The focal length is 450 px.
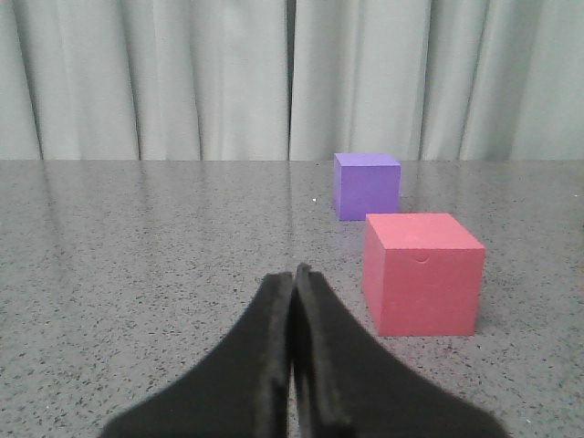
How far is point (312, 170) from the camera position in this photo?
667mm

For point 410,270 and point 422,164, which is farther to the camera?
point 422,164

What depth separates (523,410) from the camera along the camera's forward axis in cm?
23.2

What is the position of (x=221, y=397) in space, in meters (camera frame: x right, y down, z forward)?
(-0.010, 0.026, 0.061)

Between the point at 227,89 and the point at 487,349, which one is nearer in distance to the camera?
the point at 487,349

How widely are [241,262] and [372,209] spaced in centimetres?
16.2

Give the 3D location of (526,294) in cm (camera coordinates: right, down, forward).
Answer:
(17.5, 7.0, 33.9)

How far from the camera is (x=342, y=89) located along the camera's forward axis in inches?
27.55

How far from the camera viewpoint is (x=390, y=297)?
0.280m

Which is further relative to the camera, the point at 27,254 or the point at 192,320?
the point at 27,254

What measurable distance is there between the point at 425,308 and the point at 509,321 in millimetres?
68

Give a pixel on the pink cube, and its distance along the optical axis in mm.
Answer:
(422, 272), 274 mm

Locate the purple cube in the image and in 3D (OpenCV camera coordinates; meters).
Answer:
(365, 185), at (0.075, -0.016, 0.463)

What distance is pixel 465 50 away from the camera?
2.201ft

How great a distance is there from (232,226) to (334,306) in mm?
372

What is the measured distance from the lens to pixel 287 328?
0.094 meters

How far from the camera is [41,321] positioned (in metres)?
0.301

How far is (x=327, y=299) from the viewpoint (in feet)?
0.312

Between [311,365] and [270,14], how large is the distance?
24.96 inches
